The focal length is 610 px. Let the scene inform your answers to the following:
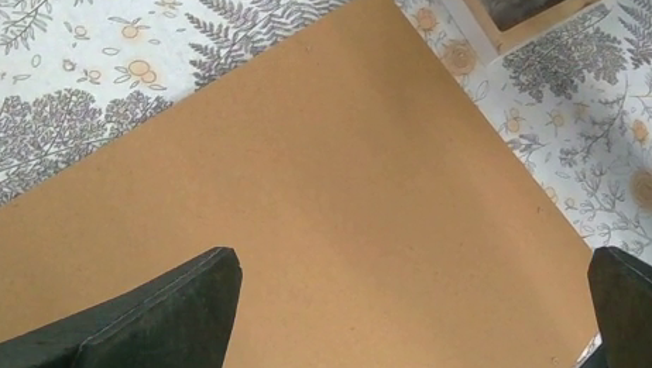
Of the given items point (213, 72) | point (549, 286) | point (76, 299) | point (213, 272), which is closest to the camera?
point (213, 272)

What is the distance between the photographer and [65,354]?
0.087 meters

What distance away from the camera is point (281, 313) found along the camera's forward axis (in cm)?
36.6

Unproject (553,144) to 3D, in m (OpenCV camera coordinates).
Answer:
(0.184, -0.032, 0.470)

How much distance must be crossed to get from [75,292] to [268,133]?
0.140 metres

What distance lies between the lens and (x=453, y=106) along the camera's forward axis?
1.455 ft

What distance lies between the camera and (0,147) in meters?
0.349

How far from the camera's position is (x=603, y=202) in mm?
469

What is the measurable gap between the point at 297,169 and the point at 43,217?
14.1 cm

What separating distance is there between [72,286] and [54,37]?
0.144 m

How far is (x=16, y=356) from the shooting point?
8.7cm

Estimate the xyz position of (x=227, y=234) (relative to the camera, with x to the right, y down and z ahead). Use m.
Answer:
(-0.056, 0.030, 0.370)

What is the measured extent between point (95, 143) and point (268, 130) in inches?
3.87

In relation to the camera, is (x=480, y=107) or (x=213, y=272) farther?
(x=480, y=107)

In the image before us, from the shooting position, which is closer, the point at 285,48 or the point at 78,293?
the point at 78,293

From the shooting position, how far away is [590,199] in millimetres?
465

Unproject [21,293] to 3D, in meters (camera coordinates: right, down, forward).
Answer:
(-0.150, 0.055, 0.332)

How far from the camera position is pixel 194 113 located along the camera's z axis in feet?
1.261

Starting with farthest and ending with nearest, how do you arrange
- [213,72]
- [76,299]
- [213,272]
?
[213,72], [76,299], [213,272]

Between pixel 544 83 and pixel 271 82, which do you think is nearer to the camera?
pixel 271 82

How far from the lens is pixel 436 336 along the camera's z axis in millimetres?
390

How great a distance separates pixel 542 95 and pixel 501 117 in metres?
0.050

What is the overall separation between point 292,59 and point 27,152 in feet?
0.537
